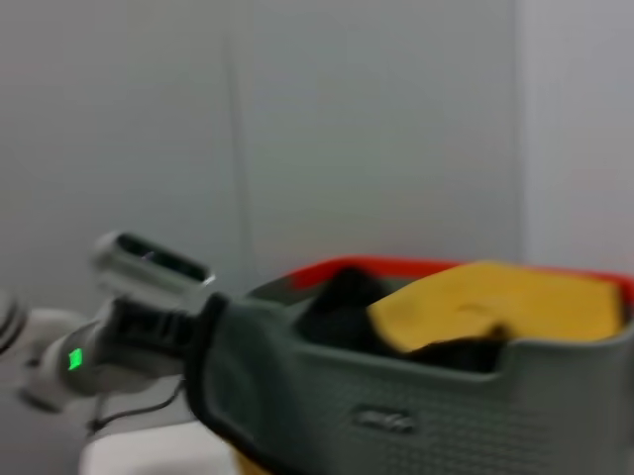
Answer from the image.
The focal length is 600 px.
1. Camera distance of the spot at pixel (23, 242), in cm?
Close to 65.7 cm.
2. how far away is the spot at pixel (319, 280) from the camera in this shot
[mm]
It's about 716 mm away.
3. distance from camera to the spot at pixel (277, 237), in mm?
743 mm, roughly.
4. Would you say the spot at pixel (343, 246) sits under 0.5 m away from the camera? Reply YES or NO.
NO
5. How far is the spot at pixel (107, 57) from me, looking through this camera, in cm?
It's 65.3 cm away.
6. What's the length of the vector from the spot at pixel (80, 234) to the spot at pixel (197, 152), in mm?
Roughly 158 mm.
